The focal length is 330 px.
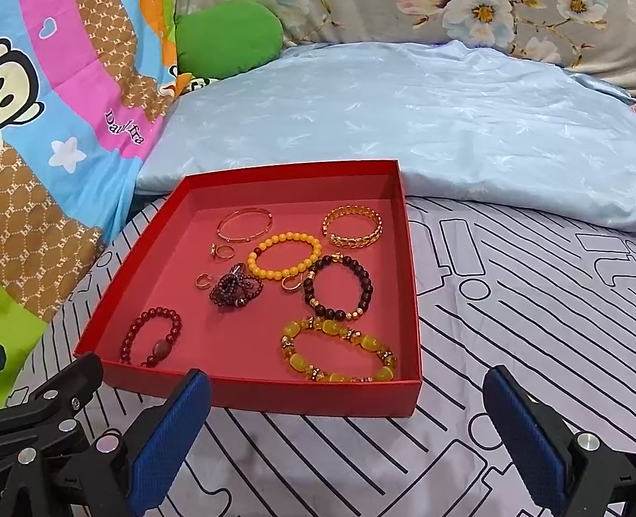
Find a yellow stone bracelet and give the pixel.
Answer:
[338, 349]

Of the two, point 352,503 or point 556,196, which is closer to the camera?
point 352,503

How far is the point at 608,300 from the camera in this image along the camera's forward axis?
21.4 cm

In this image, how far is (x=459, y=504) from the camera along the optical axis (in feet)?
0.455

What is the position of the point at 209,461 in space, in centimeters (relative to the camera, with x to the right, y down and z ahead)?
(-7.3, 12.8, 18.0)

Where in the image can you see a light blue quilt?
[453,131]

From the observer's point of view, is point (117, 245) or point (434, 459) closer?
point (434, 459)

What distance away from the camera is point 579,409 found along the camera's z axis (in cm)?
15.8

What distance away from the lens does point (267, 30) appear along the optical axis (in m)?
0.853

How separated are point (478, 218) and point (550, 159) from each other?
16.2 centimetres

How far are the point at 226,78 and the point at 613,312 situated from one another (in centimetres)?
98.8

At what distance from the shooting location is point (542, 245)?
0.276 meters

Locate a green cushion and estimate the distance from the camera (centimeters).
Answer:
(229,40), 79.6 centimeters

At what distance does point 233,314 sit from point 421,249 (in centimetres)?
17.4

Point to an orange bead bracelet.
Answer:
[283, 254]

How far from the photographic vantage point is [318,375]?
0.685 feet

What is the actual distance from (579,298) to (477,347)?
11.8 centimetres

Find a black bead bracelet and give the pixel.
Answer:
[338,288]

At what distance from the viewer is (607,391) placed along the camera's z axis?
0.524ft

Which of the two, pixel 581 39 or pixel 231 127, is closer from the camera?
pixel 231 127

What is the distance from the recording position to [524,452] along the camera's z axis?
0.212 feet

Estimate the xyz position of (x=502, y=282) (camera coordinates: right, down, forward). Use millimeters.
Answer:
(154, 18, 251)

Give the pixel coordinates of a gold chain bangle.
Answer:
(352,226)
